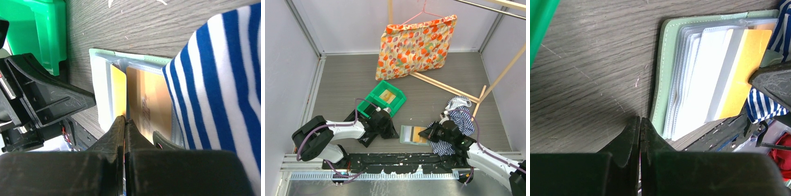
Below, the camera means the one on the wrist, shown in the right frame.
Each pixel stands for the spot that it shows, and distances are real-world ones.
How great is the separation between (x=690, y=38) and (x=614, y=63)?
54 millimetres

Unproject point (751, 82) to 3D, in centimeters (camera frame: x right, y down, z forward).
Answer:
(8.2, -1.4, 19.2)

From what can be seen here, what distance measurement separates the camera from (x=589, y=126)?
121 millimetres

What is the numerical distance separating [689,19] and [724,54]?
46mm

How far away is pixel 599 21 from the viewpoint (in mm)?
93

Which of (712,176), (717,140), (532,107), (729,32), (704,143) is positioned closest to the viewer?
(712,176)

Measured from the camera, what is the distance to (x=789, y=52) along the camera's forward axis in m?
0.22

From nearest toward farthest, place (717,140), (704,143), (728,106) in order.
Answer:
(728,106)
(704,143)
(717,140)

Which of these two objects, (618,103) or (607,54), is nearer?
(607,54)

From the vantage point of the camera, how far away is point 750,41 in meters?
0.17

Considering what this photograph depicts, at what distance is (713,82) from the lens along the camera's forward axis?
17.1 centimetres

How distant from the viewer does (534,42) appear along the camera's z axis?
0.05 m

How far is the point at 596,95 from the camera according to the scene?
0.371 ft

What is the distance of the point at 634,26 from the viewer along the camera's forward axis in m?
0.11

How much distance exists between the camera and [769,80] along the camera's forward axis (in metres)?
0.19

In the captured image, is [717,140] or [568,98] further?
[717,140]

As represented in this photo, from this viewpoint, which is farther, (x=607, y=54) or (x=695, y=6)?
(x=695, y=6)

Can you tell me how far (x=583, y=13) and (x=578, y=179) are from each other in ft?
0.26

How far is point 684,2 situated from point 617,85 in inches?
2.58

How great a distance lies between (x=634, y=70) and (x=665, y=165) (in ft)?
0.32

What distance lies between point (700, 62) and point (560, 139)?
0.11 m

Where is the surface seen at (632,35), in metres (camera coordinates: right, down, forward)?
(-0.015, -0.035, 0.110)

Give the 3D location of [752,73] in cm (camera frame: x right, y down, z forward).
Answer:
(8.5, -2.2, 19.4)
